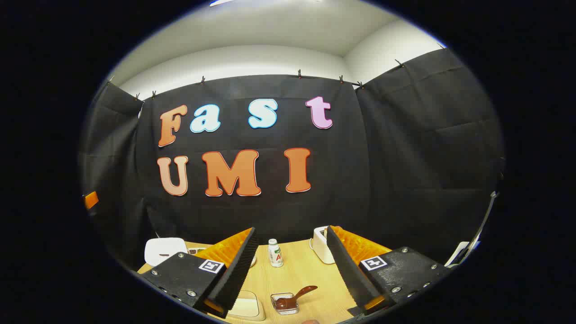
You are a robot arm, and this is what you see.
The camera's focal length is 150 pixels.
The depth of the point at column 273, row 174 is 0.845 m.
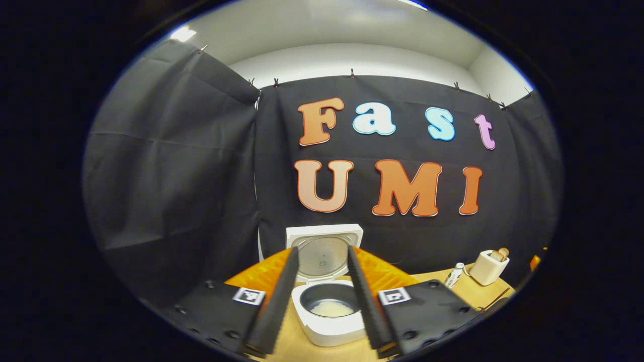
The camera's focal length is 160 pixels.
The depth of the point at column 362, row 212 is 0.751 m.
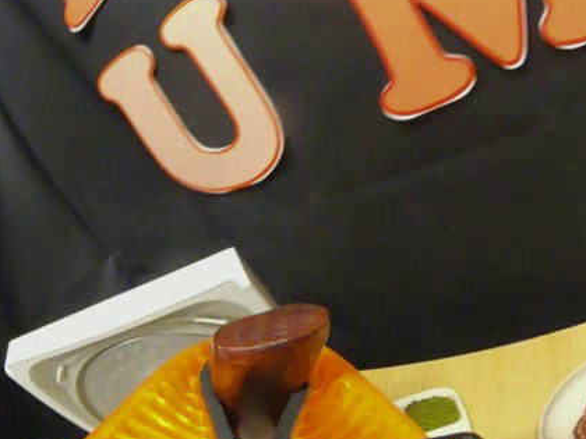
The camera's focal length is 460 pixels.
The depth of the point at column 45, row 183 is 0.819 m.
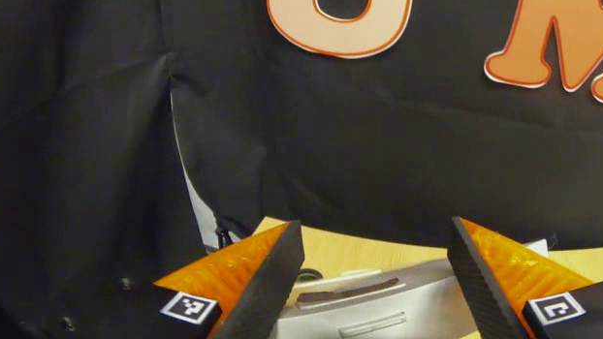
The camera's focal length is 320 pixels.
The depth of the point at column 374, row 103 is 0.479 m.
